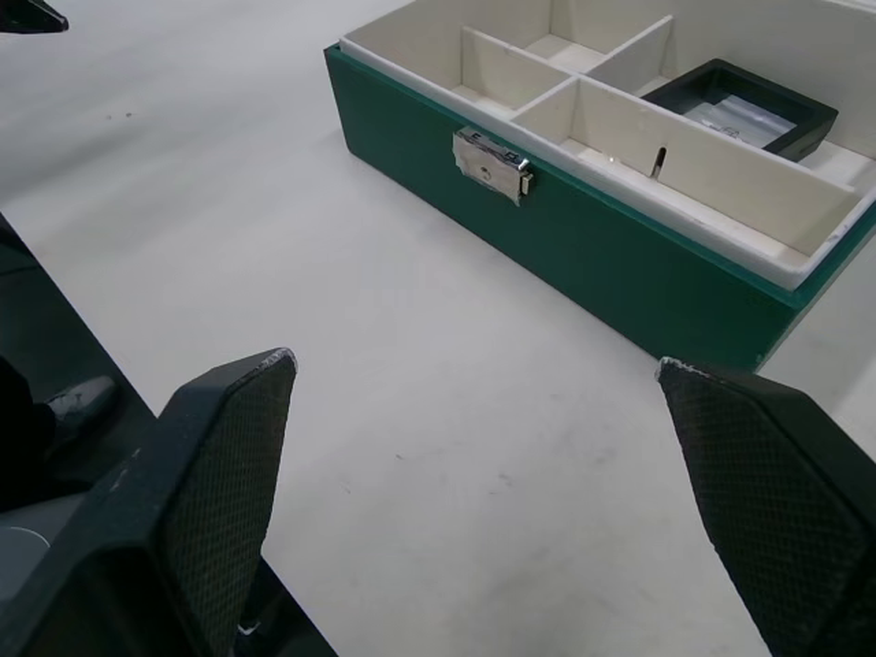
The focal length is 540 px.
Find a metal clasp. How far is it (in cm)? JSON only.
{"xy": [485, 160], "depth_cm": 20.0}
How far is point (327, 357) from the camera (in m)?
0.212
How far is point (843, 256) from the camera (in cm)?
15.9
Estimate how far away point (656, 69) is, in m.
0.299
